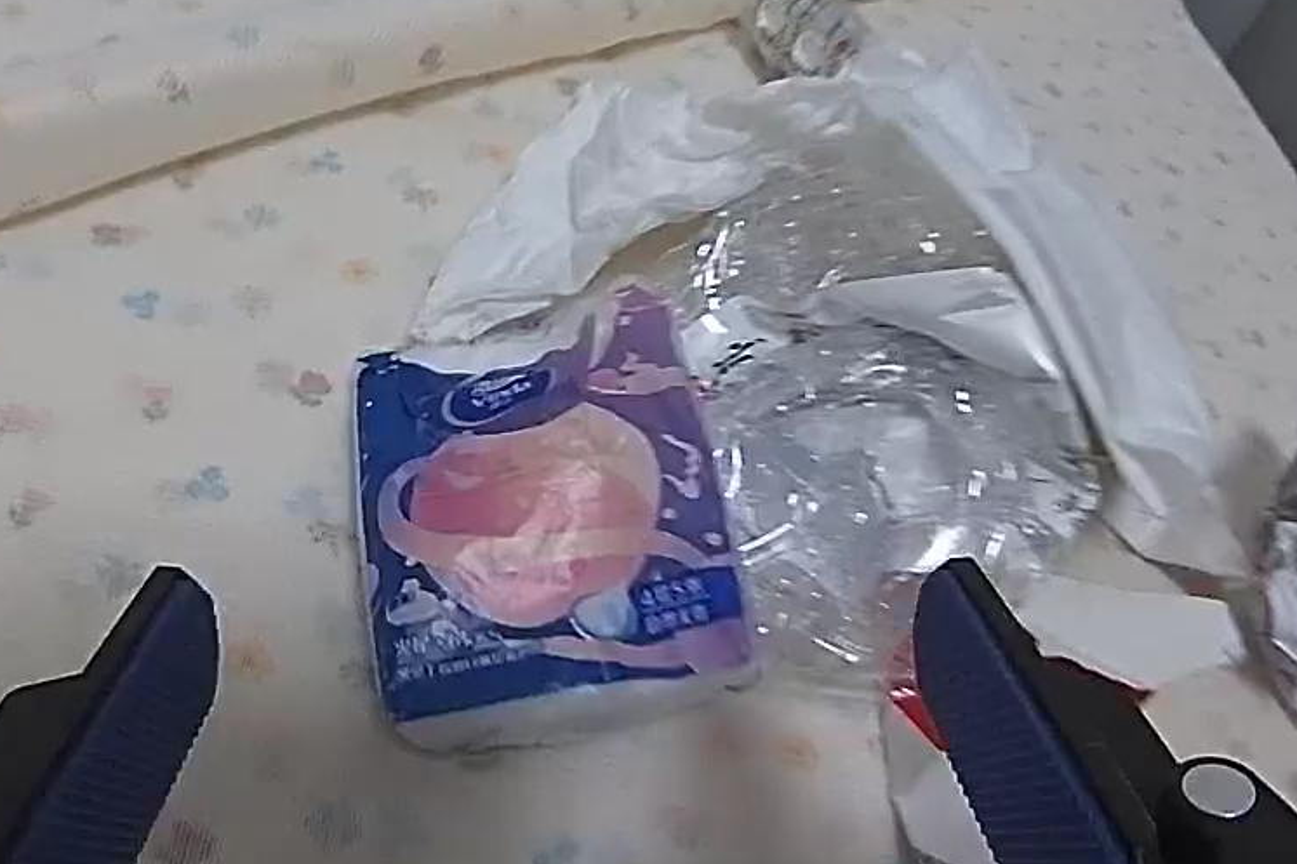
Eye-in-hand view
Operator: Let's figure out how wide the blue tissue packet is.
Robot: 53 mm
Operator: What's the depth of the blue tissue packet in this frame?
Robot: 148 mm
